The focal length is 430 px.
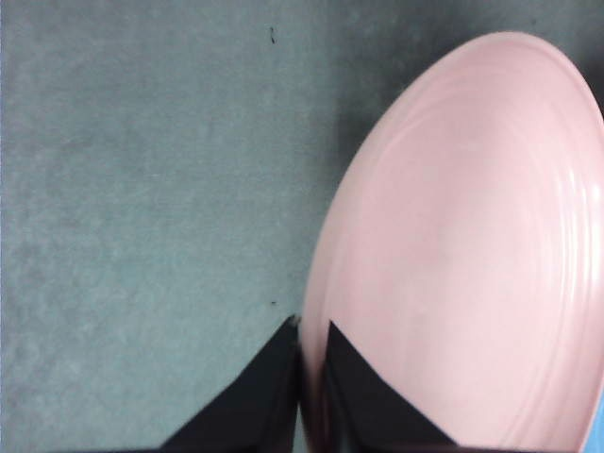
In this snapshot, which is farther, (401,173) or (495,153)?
(495,153)

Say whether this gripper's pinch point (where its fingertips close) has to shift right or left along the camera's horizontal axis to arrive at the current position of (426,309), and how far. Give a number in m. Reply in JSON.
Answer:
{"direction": "right", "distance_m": 0.043}

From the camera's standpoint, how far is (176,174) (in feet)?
1.347

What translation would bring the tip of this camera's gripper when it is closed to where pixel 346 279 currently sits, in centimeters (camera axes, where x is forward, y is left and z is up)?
(1.7, -1.1, 1.2)

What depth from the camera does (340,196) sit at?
110 millimetres

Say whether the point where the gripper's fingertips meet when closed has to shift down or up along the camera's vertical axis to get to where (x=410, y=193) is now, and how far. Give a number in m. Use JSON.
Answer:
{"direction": "up", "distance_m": 0.041}

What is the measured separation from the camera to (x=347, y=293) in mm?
141

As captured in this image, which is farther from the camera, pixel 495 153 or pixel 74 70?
pixel 74 70

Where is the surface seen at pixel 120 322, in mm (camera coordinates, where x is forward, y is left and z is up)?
(404, 177, -89)

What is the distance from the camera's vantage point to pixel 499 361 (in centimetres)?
19.2

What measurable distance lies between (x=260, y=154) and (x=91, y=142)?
169 mm

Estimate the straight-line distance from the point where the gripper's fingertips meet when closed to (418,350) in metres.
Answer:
0.058

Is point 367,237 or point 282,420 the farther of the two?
point 367,237

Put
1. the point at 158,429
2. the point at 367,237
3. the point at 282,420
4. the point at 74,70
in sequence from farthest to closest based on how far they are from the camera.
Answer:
the point at 74,70 > the point at 158,429 > the point at 367,237 > the point at 282,420

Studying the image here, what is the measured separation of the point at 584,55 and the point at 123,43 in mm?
432

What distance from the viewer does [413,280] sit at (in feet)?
0.517

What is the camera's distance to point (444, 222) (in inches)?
6.45

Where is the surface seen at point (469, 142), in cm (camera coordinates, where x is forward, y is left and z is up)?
(16.6, -6.2, 3.2)

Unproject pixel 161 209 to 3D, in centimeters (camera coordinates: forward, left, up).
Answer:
(40.9, 14.0, 1.7)

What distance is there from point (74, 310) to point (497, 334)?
14.89 inches

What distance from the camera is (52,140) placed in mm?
427

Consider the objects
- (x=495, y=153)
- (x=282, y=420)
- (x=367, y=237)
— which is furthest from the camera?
(x=495, y=153)

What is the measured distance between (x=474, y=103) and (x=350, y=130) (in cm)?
24.2

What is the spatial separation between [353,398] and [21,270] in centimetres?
44.4

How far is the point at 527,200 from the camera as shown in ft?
0.630

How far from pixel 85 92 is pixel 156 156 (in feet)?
0.328

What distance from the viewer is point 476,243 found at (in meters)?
0.175
